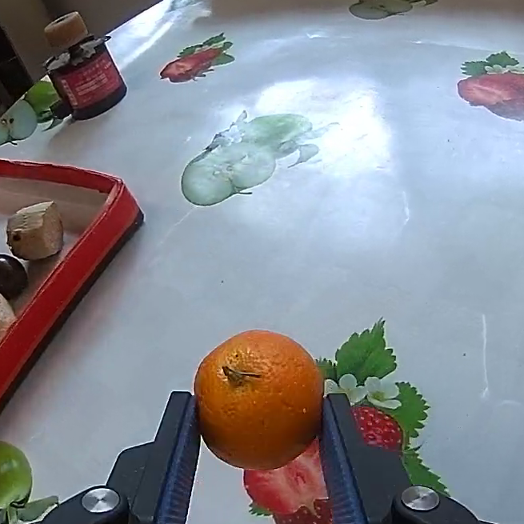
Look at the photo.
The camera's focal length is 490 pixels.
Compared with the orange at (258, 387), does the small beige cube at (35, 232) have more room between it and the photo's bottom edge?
yes
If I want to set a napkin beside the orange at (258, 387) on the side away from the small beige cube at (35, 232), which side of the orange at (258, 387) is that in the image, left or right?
right
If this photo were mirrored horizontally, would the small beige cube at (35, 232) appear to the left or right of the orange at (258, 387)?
right
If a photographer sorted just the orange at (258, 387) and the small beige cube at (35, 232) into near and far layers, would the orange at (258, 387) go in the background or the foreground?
the foreground
